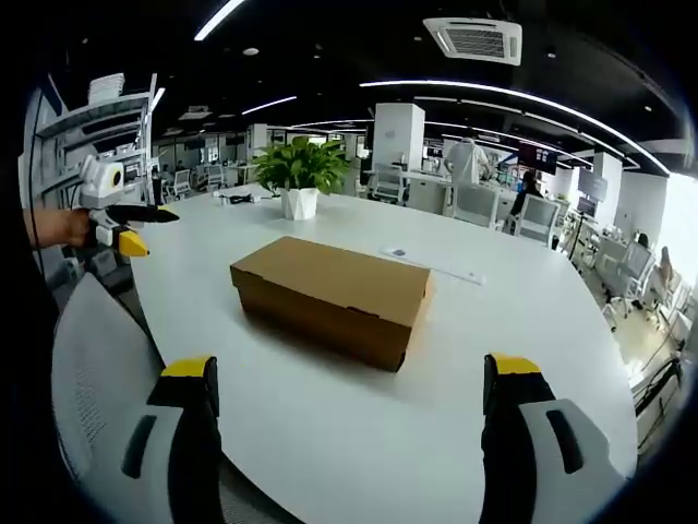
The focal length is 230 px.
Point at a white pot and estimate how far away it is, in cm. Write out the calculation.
Location: (299, 202)
Endpoints: (282, 205), (316, 203)
Apparent span = sqrt((316 - 282)**2 + (205 - 203)**2) = 34 px
Real span ~ 13.4 cm
Distance from the camera = focal length * real span / apparent span = 230 * 13.4 / 34 = 90.6 cm
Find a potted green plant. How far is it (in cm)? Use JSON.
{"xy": [301, 168], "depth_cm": 76.3}
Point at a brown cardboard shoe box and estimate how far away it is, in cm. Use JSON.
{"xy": [357, 302], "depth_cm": 28.2}
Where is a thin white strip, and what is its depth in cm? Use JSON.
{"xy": [289, 98], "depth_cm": 459.1}
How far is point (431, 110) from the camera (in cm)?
516.5
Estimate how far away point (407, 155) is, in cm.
512.6
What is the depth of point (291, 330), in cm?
34.8
